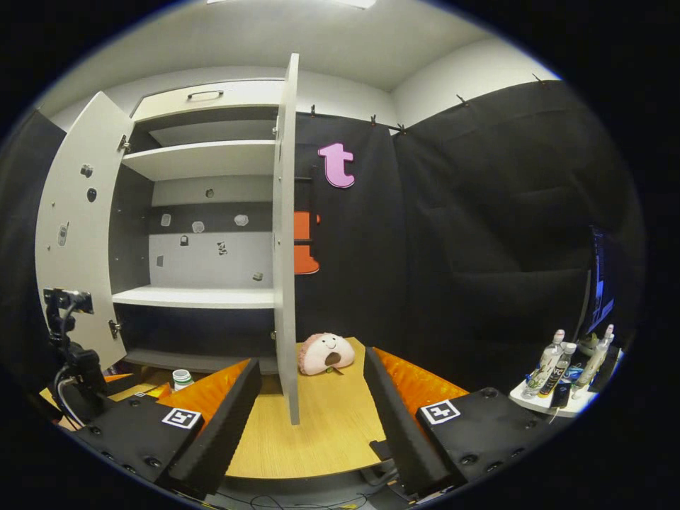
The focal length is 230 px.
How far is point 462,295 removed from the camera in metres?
0.99

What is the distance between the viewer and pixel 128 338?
0.40m

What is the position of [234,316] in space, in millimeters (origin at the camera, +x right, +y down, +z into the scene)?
(-417, 285, 804)

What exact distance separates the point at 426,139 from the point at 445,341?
49.93 inches

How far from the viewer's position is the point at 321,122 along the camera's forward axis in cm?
109.2

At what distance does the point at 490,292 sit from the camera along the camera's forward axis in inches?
34.51

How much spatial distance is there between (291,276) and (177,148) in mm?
548

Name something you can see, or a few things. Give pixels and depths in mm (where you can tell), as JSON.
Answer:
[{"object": "plush toy", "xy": [326, 353], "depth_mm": 725}, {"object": "bottle", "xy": [181, 379]}]

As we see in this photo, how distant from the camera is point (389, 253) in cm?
118.9

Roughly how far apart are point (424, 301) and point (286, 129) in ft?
3.72

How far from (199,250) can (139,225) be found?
10.33 inches

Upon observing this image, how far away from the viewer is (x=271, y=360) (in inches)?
22.52

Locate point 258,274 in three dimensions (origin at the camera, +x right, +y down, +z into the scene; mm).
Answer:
(-308, 84, 816)

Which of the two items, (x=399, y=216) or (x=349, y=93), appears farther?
(x=349, y=93)

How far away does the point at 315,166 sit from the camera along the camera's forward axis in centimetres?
106.0

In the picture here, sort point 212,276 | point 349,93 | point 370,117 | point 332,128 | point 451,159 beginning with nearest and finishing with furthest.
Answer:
point 212,276, point 451,159, point 332,128, point 370,117, point 349,93

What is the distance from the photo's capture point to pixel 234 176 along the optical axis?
768 millimetres

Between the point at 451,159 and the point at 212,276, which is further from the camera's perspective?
the point at 451,159
